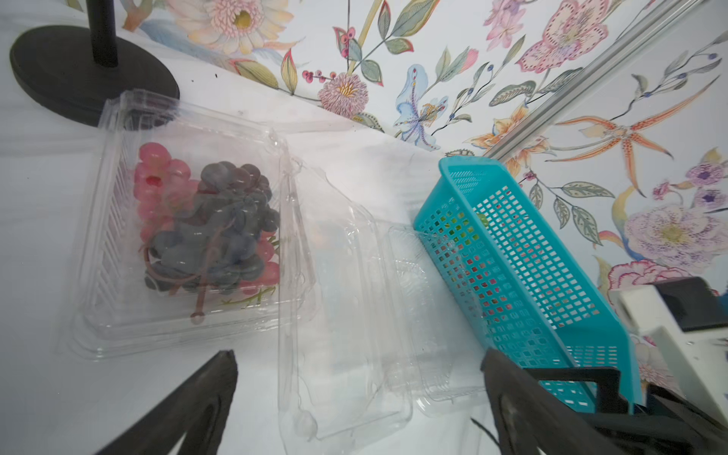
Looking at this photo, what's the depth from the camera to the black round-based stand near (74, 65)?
216 millimetres
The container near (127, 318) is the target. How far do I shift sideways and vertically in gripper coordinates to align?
Left 155 millimetres, down 42 millimetres
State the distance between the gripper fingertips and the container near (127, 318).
172 millimetres
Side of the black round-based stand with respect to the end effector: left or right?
Left
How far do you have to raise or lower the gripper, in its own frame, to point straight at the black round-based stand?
Up 102 millimetres
